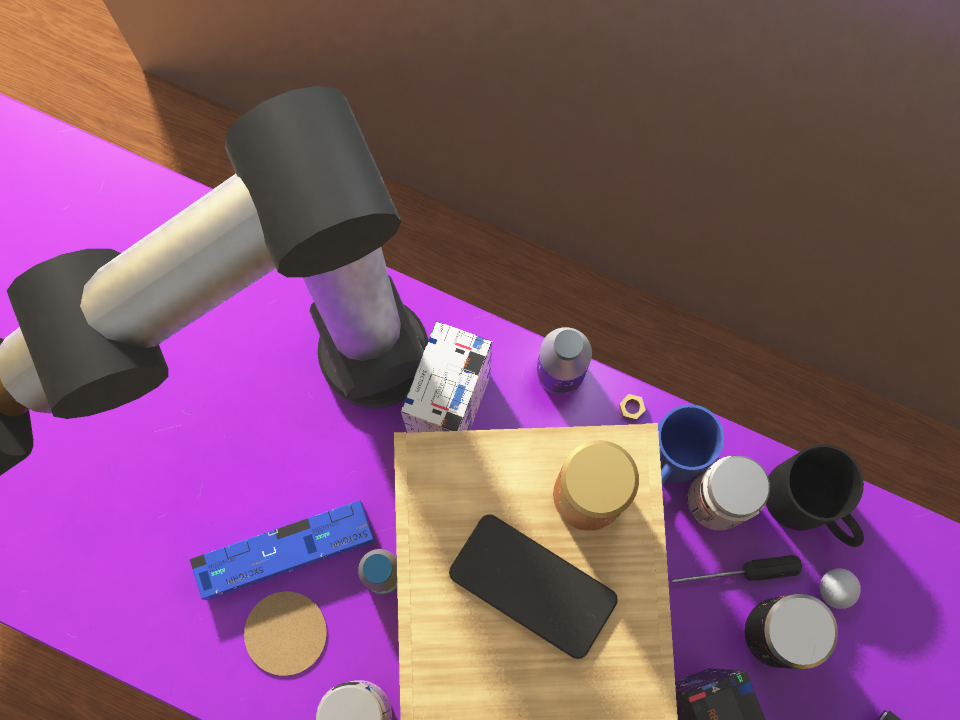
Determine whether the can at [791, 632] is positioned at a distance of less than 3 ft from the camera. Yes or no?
No.
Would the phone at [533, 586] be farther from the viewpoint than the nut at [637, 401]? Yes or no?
No.
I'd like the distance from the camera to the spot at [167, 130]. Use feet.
7.8 ft.
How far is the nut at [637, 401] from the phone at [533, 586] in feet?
1.1 ft.
